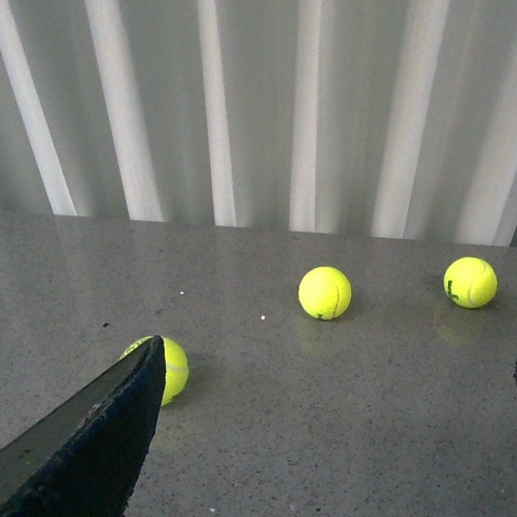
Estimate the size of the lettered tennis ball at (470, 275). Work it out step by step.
Actual size ≈ 6.8 cm
Edges: (470, 257), (470, 307)
Size in pixels = 307 - 257 = 50 px
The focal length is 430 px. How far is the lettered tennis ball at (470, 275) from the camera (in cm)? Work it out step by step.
Distance from the camera = focal length · actual size / size in pixels = 430 · 6.8 / 50 = 58.5 cm
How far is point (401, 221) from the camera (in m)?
0.741
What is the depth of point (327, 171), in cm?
70.4
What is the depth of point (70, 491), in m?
0.066
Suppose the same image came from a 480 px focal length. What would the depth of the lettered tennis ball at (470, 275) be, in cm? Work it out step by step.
Distance from the camera = focal length · actual size / size in pixels = 480 · 6.8 / 50 = 65.3 cm
